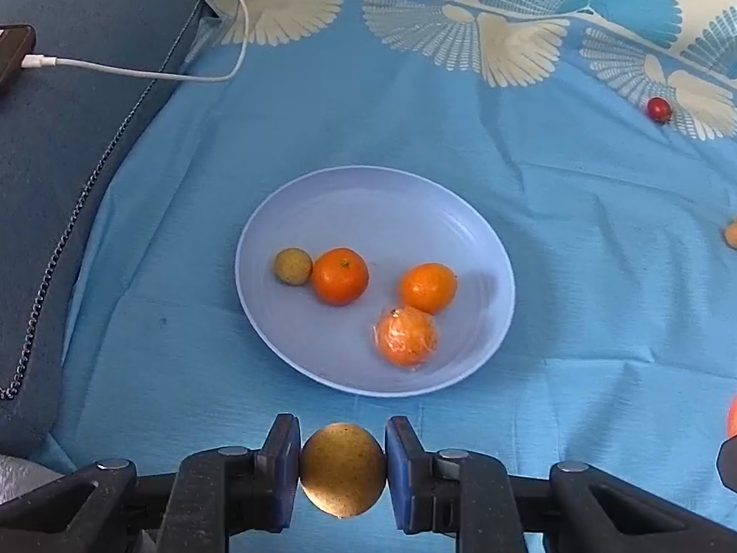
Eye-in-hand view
Which is the more faraway one, the small yellow-green fruit at <342, 459> or the blue cloth at <640, 326>?
The blue cloth

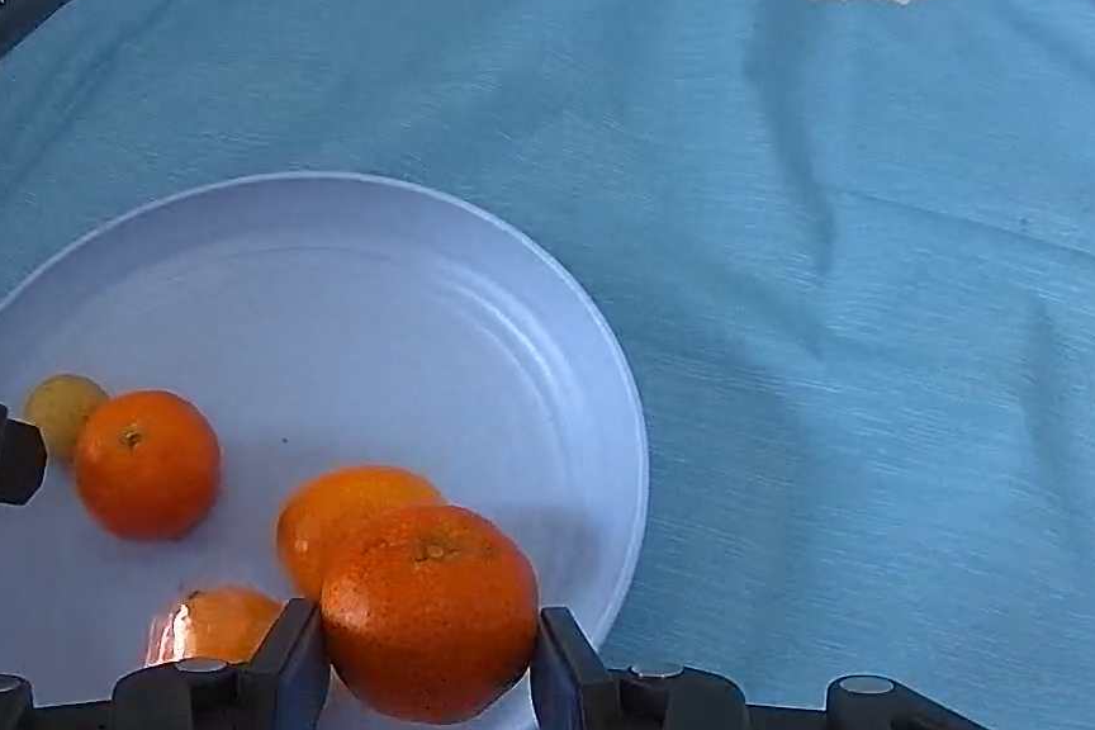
Which is the more faraway one, the blue patterned sheet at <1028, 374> or the orange at <430, 603>?
The blue patterned sheet

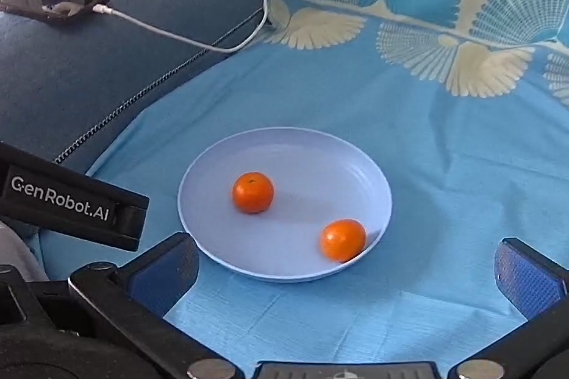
Which is the more faraway one, the pale blue plate or the blue patterned sheet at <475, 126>?
The blue patterned sheet

